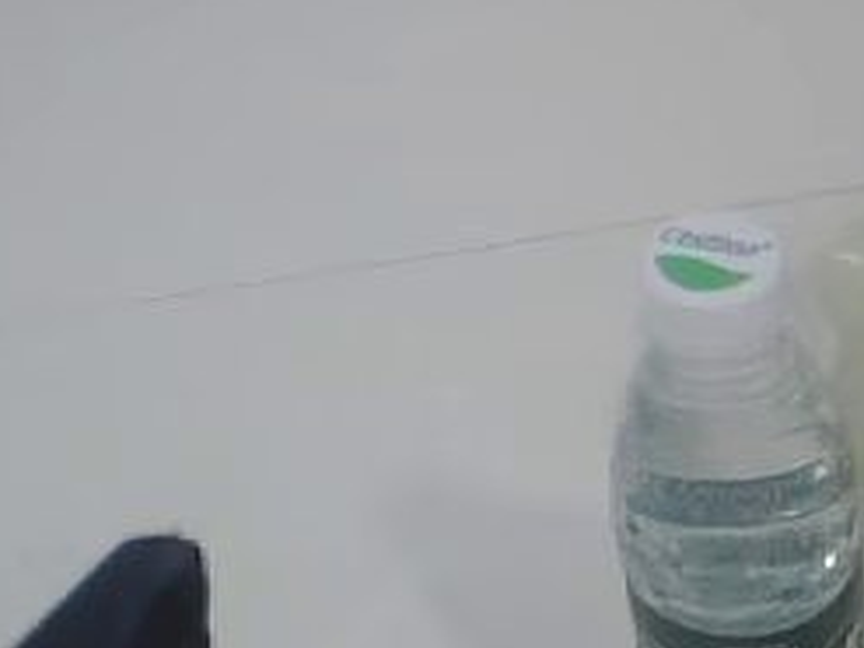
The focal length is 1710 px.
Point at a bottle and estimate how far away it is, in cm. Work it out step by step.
Position in the image: (739, 523)
Edge pixels: (613, 506), (858, 506)
Size in pixels = 858 - 613 = 245 px
Actual size ≈ 5.7 cm
Depth = focal length · actual size / size in pixels = 1710 · 5.7 / 245 = 39.8 cm
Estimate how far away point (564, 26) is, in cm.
73.2
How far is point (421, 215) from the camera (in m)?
0.653
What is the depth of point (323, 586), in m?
0.529
